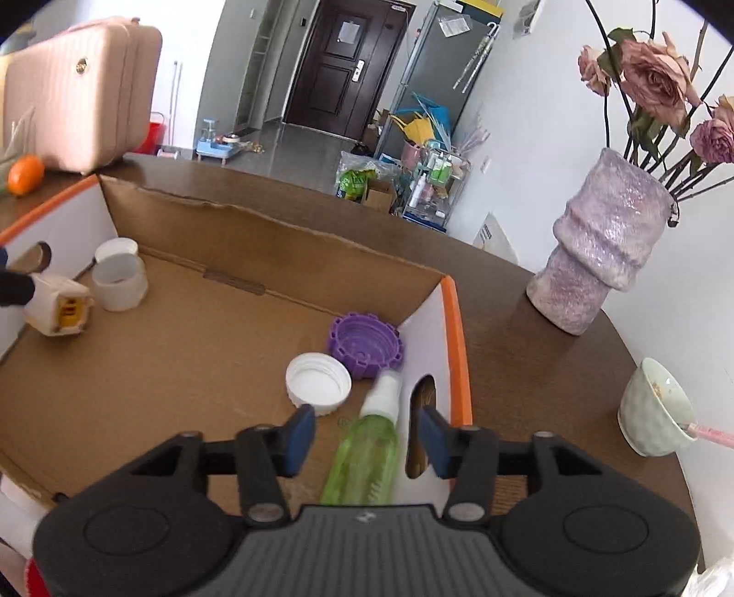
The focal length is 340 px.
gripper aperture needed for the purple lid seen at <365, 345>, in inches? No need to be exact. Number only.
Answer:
2
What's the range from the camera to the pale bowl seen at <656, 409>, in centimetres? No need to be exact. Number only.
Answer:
24
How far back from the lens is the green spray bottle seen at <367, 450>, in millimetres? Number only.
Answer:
169
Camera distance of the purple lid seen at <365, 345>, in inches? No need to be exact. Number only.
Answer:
9
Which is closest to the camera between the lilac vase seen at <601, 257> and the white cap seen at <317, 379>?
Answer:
white cap
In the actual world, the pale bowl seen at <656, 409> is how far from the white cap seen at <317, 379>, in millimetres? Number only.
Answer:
323
